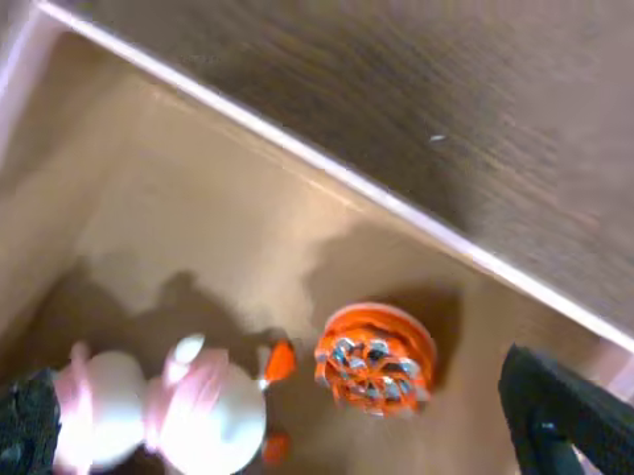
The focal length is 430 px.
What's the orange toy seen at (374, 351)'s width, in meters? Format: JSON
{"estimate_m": 0.049}
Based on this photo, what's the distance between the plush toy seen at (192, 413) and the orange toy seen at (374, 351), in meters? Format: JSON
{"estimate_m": 0.083}
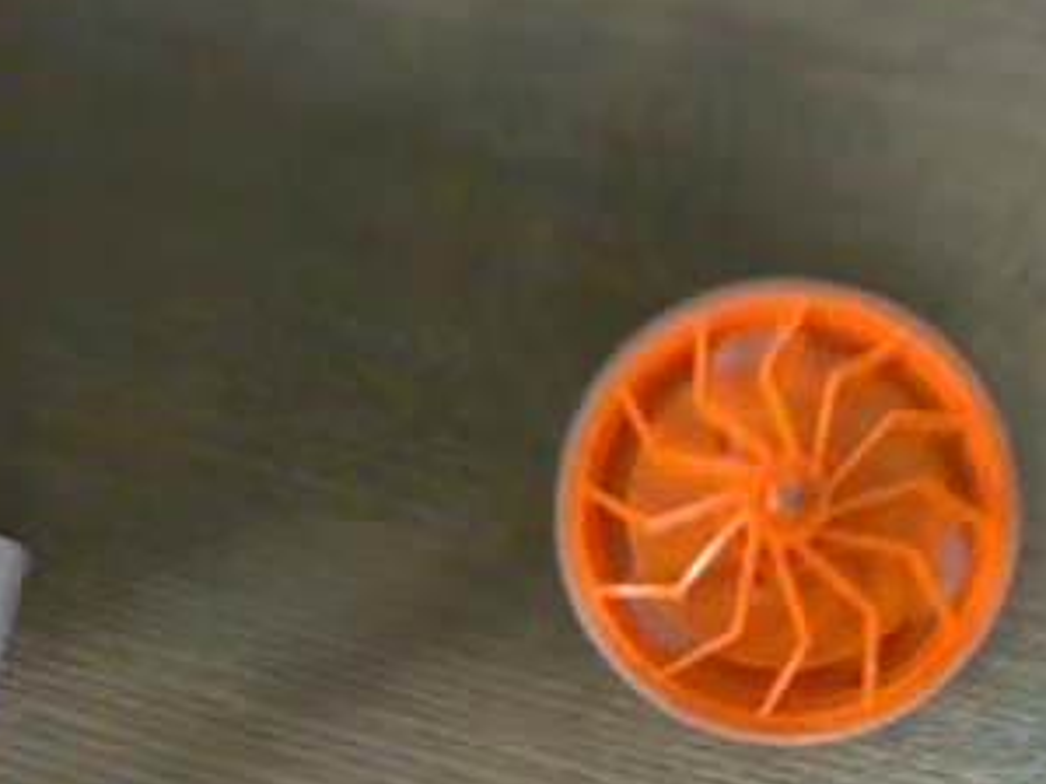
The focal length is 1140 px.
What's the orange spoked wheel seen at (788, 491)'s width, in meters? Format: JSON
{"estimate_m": 0.051}
